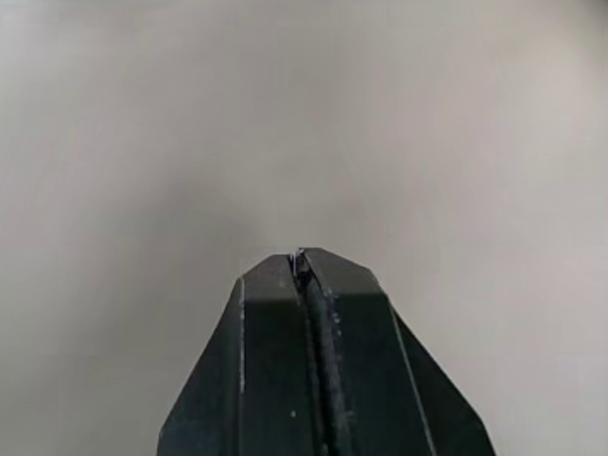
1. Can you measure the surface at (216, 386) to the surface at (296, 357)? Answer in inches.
0.3 in
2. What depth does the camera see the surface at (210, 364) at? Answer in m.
0.071 m
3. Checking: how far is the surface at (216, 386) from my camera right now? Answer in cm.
6.7 cm
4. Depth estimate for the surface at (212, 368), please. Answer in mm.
70 mm
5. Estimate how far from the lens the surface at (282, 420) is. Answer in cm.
6.1 cm
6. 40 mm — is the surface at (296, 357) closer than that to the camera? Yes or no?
No
